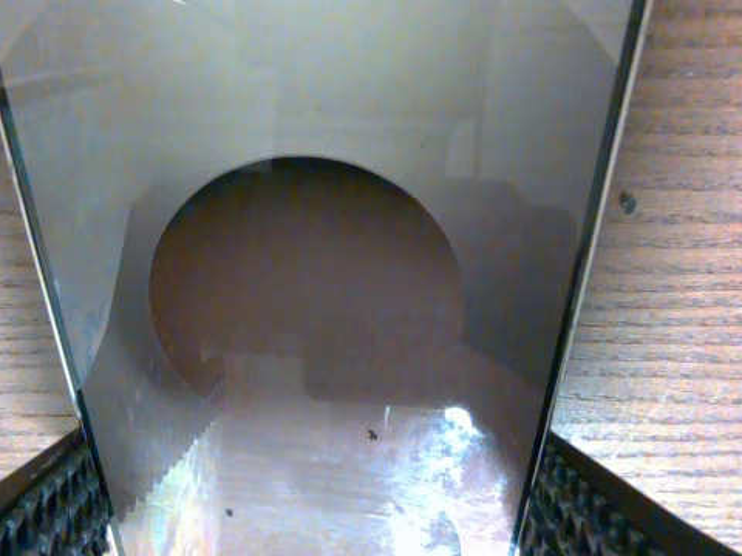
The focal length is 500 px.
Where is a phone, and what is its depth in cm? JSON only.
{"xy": [313, 169], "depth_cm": 6.8}
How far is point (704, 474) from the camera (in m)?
0.097
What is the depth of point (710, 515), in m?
0.102
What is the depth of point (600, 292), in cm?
8.1
